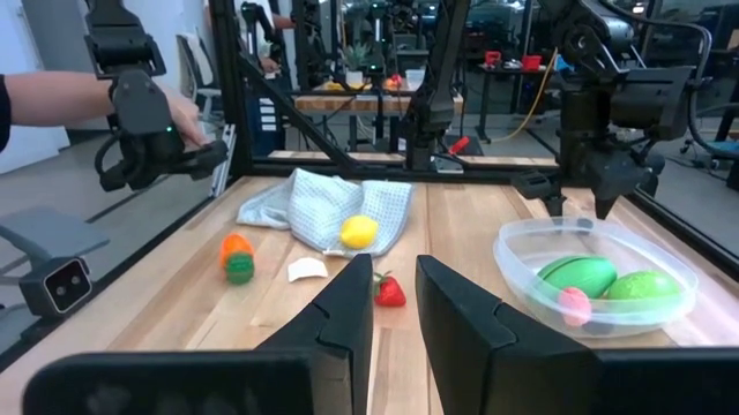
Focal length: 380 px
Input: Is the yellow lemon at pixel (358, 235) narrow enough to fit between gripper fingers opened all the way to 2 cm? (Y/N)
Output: N.
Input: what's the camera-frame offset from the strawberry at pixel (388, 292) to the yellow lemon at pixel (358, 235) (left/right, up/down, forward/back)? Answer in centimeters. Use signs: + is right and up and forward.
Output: -3.3, 5.1, 9.6
